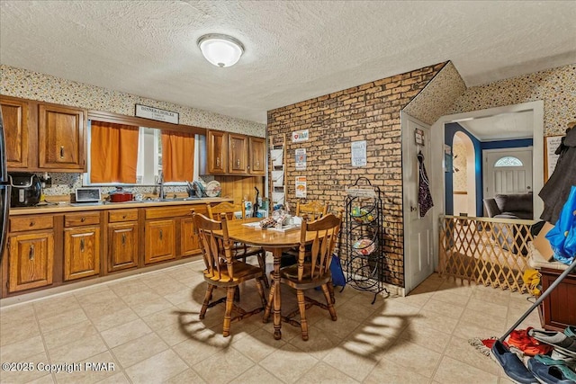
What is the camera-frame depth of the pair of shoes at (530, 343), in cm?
194.7
